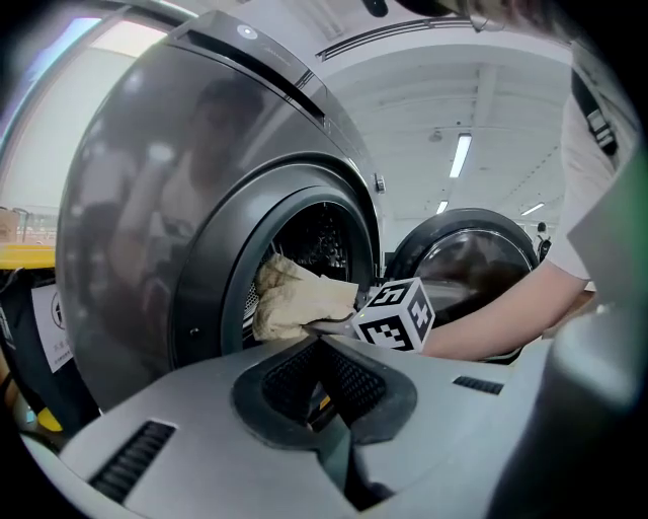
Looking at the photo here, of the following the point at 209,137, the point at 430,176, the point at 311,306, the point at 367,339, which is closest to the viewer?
the point at 209,137

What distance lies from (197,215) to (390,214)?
6342 mm

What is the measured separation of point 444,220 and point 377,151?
3048 millimetres

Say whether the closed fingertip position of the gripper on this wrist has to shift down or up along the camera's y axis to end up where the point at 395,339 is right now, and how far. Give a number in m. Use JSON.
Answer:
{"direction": "down", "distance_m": 0.031}

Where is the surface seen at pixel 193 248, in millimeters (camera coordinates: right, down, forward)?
(-74, -8, 76)

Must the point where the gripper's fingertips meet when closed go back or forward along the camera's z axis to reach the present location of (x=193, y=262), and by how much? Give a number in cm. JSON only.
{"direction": "back", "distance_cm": 3.3}

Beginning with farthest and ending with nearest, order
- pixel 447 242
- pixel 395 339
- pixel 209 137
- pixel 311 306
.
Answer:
1. pixel 447 242
2. pixel 311 306
3. pixel 395 339
4. pixel 209 137

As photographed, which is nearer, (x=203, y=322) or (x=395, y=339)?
(x=203, y=322)

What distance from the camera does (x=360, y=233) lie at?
1.125ft

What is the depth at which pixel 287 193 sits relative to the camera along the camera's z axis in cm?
13.8

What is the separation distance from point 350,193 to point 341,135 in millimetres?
99

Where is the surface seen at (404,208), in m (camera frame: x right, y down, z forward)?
(3.115, -1.978, 5.108)

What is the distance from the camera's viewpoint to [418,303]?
0.504 feet

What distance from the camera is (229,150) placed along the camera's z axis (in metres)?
0.082

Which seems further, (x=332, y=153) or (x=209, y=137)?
(x=332, y=153)

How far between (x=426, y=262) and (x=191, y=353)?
475 mm

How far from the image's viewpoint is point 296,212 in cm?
15.4

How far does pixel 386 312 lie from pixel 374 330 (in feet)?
0.096

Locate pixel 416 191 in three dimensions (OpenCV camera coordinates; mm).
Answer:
(2707, -1987, 3688)

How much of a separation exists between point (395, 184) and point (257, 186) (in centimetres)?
453.7

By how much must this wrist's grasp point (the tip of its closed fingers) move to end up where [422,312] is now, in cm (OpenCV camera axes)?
(11.0, 0.6, 4.4)

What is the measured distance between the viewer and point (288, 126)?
4.56 inches

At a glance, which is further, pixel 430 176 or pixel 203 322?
pixel 430 176

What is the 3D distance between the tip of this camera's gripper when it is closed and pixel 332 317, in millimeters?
136

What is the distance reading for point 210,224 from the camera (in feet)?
0.270

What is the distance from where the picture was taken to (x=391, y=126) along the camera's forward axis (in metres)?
1.804

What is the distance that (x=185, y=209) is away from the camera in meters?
0.069
